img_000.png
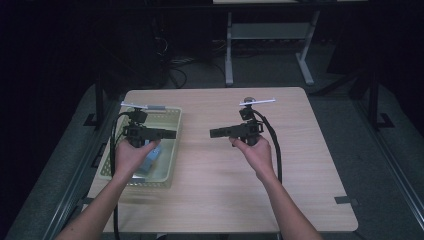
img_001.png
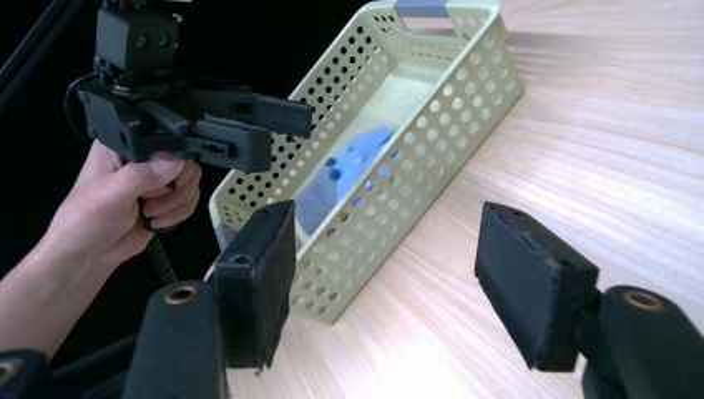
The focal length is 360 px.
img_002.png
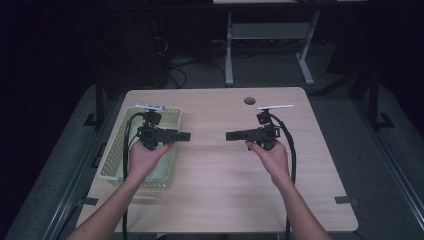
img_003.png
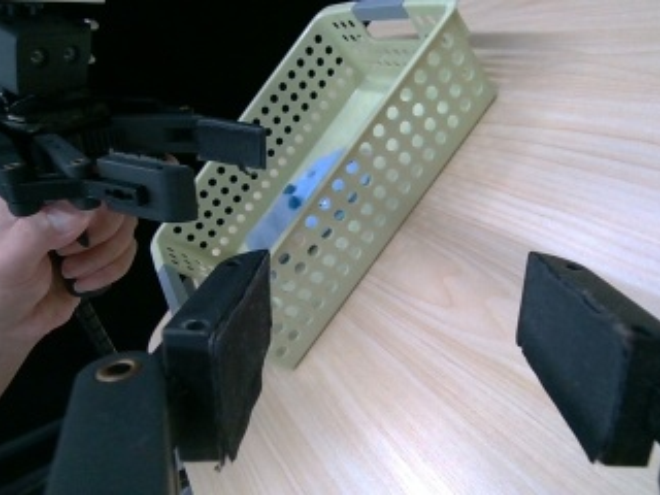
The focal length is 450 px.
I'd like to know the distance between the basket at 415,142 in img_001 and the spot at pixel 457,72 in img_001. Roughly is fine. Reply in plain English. ~6 cm
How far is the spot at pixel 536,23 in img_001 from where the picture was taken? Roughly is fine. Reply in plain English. I'd say 34 cm.
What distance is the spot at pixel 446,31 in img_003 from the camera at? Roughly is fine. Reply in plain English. That's 29 cm.
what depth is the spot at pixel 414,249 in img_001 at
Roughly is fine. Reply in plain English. 30 cm from the camera.
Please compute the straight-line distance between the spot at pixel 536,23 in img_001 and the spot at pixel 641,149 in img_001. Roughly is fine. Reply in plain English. Around 17 cm, point to point.
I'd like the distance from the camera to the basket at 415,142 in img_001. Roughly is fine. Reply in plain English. It's about 27 cm away.
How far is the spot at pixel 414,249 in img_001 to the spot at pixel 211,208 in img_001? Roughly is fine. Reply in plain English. They're about 23 cm apart.
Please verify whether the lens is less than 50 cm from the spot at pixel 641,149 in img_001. yes
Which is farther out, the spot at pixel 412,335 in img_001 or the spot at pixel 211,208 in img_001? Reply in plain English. The spot at pixel 211,208 in img_001 is deeper.
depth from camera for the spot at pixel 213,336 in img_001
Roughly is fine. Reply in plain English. 6 cm, roughly.
